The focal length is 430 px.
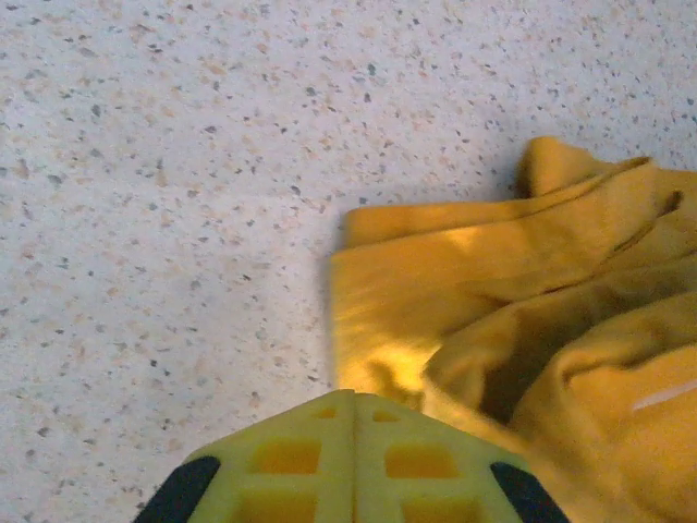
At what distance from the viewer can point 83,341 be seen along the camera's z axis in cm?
13.4

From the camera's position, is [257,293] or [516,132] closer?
[257,293]

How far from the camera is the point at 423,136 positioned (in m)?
0.169

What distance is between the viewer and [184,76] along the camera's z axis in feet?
0.477

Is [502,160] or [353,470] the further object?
[502,160]

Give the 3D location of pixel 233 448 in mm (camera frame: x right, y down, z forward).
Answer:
(-18, 30, 67)

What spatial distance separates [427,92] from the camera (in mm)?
171

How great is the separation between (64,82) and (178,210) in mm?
53

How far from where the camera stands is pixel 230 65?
0.150 meters

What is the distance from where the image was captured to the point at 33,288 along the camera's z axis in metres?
0.130

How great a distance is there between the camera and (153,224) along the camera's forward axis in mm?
141

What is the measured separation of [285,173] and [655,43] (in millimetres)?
196

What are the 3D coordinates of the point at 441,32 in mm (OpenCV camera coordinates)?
(39, -95, 174)

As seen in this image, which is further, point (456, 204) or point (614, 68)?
point (614, 68)

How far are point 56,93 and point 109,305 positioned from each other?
7.0 centimetres

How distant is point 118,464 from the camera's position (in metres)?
0.134

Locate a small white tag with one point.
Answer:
(664, 394)

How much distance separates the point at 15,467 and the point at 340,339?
10.6 cm
